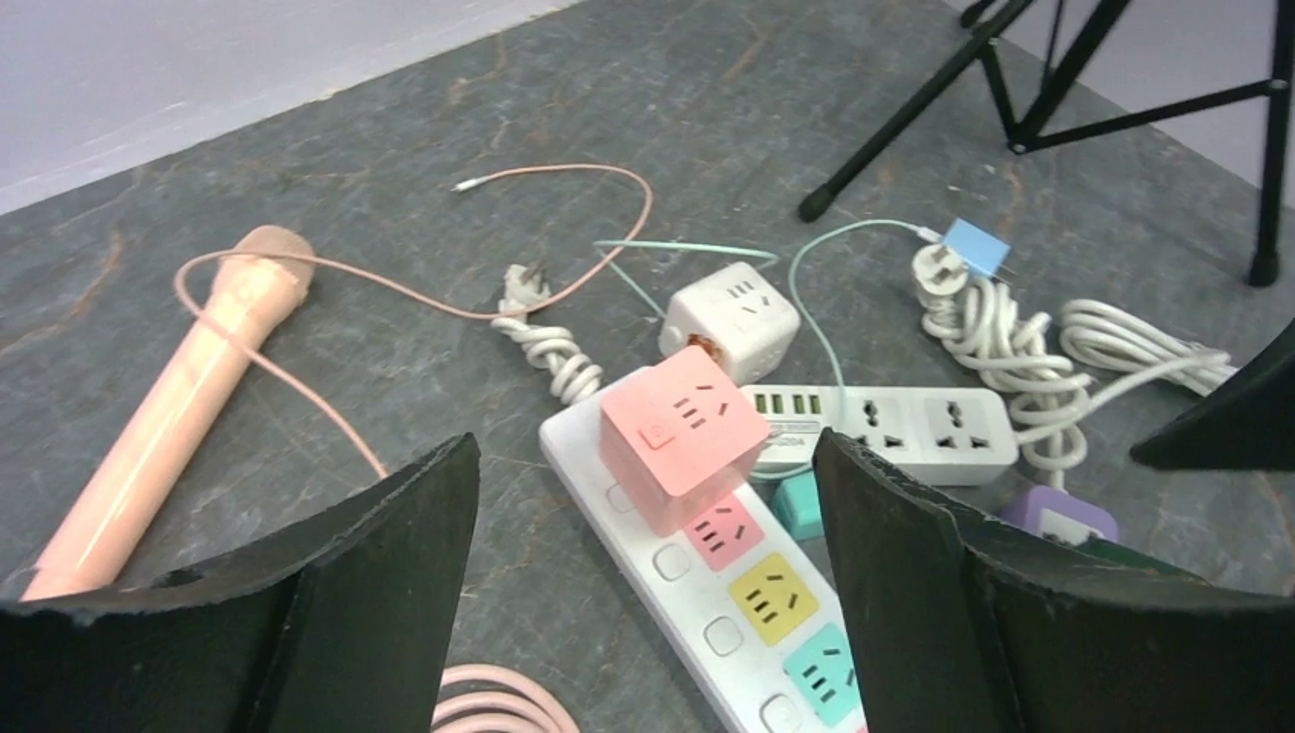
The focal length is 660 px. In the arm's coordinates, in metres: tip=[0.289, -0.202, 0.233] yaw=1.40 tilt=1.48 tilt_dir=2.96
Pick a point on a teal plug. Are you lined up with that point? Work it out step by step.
Teal plug: pixel (797, 512)
Where the gripper would land if lowered vertically: (629, 653)
Error right in the picture: about 0.085 m
Error up in the picture: about 0.061 m
Picture right, in the arm's axes = (cos(yaw), sin(yaw)) = (cos(1.40), sin(1.40)) = (0.170, 0.985)
Picture up, in the arm's axes = (-sin(yaw), cos(yaw)) = (-0.985, 0.170)
Move = error right * picture right + error up * picture up = 0.085 * (0.170, 0.985) + 0.061 * (-0.985, 0.170) = (-0.046, 0.094) m
New position = tip + move = (0.289, -0.202) + (-0.046, 0.094) = (0.243, -0.108) m
Length of the move = sqrt((-0.046)^2 + 0.094^2) = 0.105 m
Lined up (within 0.02 m)? 0.105 >= 0.02, so no
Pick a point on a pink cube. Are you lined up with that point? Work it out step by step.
Pink cube: pixel (686, 428)
Where the gripper would land if lowered vertically: (629, 653)
Error right in the picture: about 0.023 m
Error up in the picture: about 0.078 m
Picture right, in the arm's axes = (cos(yaw), sin(yaw)) = (cos(1.40), sin(1.40)) = (0.170, 0.985)
Picture up, in the arm's axes = (-sin(yaw), cos(yaw)) = (-0.985, 0.170)
Move = error right * picture right + error up * picture up = 0.023 * (0.170, 0.985) + 0.078 * (-0.985, 0.170) = (-0.073, 0.036) m
New position = tip + move = (0.289, -0.202) + (-0.073, 0.036) = (0.216, -0.166) m
Length of the move = sqrt((-0.073)^2 + 0.036^2) = 0.081 m
Lined up (within 0.02 m)? 0.081 >= 0.02, so no
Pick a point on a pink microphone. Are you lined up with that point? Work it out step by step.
Pink microphone: pixel (258, 289)
Where the gripper would land if lowered vertically: (629, 653)
Error right in the picture: about -0.219 m
Error up in the picture: about 0.187 m
Picture right, in the arm's axes = (cos(yaw), sin(yaw)) = (cos(1.40), sin(1.40)) = (0.170, 0.985)
Picture up, in the arm's axes = (-sin(yaw), cos(yaw)) = (-0.985, 0.170)
Move = error right * picture right + error up * picture up = -0.219 * (0.170, 0.985) + 0.187 * (-0.985, 0.170) = (-0.221, -0.184) m
New position = tip + move = (0.289, -0.202) + (-0.221, -0.184) = (0.068, -0.386) m
Length of the move = sqrt((-0.221)^2 + (-0.184)^2) = 0.288 m
Lined up (within 0.02 m)? 0.288 >= 0.02, so no
